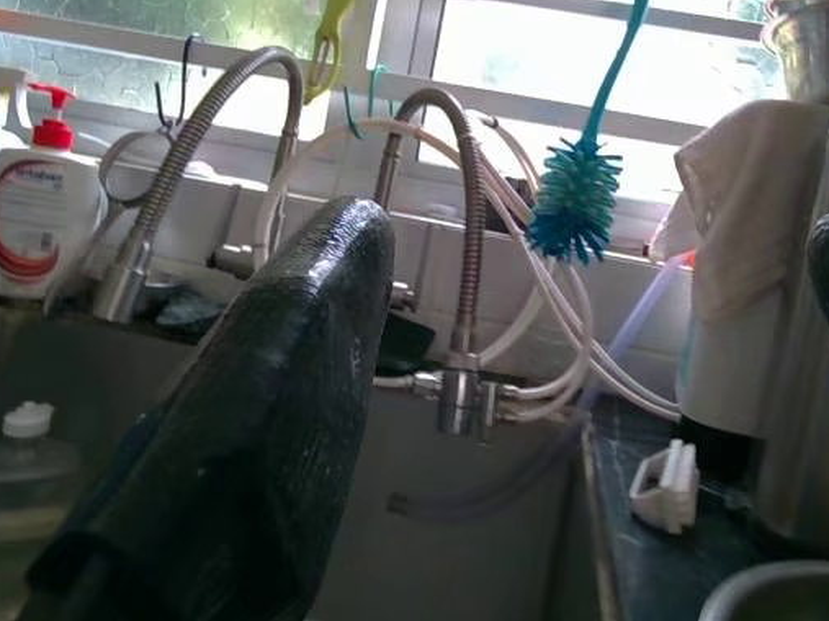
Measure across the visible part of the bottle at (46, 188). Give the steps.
True size ≈ 18.8 cm
Endpoints: (46, 85), (46, 291)
Size in the image = 291 - 85 = 206 px
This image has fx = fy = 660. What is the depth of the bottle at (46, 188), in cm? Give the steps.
Distance from the camera = focal length * true size / size in the image = 660 * 18.8 / 206 = 60.2 cm
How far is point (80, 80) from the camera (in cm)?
66.0
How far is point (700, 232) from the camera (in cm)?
53.0
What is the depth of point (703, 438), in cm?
44.7
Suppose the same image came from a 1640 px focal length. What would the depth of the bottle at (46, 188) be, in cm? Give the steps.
Distance from the camera = focal length * true size / size in the image = 1640 * 18.8 / 206 = 149.7 cm
